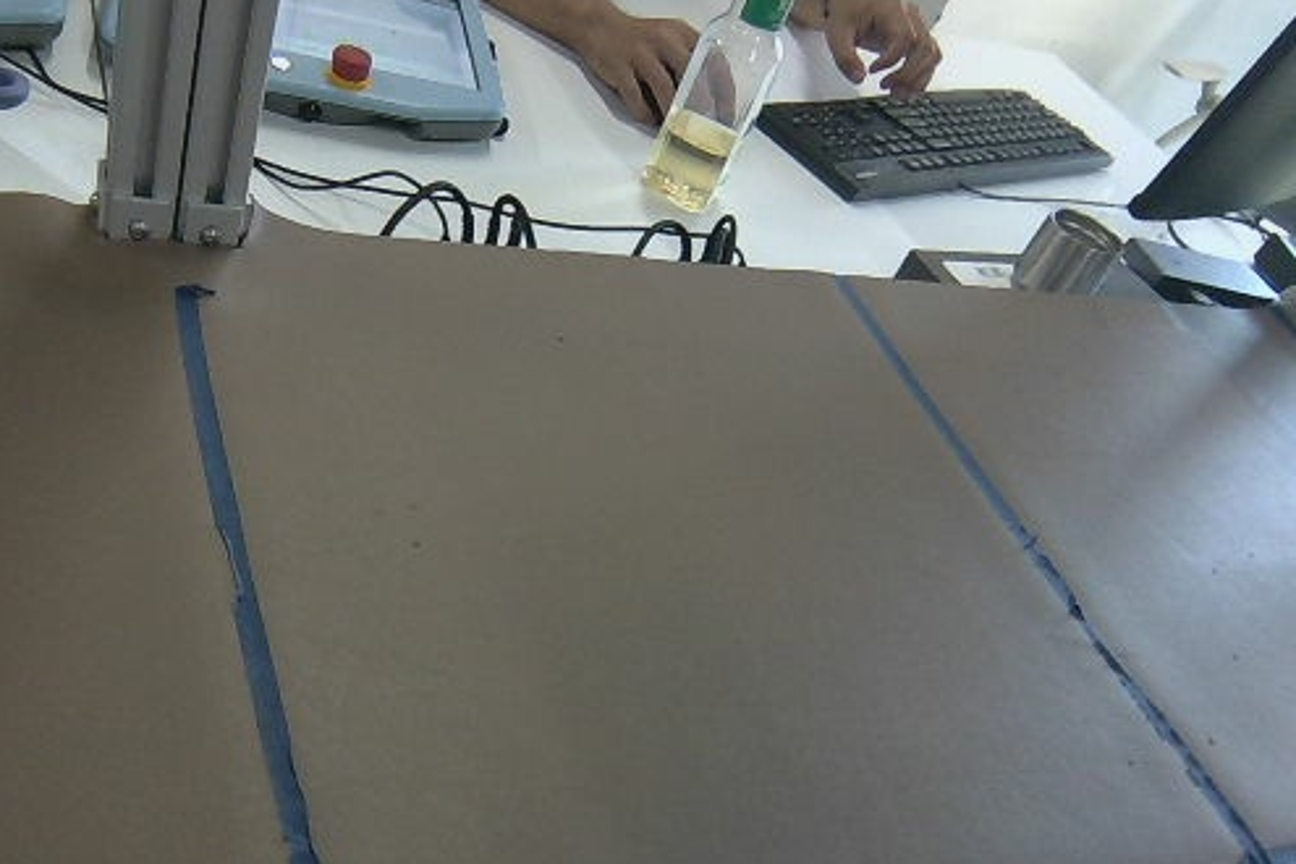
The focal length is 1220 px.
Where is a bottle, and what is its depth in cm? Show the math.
Position in the image: (721, 92)
Edge pixels: (695, 50), (768, 86)
Apparent span = sqrt((768 - 695)^2 + (86 - 50)^2) = 81 px
Physical span: about 5.9 cm
Distance from the camera = focal length * physical span / apparent span = 1220 * 5.9 / 81 = 88.9 cm
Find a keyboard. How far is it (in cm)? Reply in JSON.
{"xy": [946, 140], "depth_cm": 113.4}
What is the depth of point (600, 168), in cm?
95.8
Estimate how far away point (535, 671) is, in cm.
46.2
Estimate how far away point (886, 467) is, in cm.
61.9
